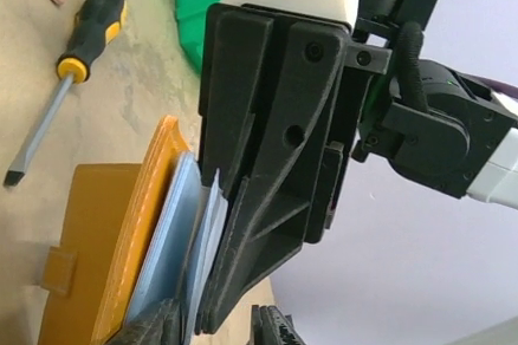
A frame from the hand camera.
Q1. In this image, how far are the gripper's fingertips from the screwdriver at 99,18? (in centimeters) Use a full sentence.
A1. The straight-line distance between the gripper tips and the screwdriver at 99,18 is 26.7 cm.

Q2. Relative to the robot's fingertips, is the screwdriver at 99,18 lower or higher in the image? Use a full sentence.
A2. In the image, the screwdriver at 99,18 appears higher than the robot's fingertips.

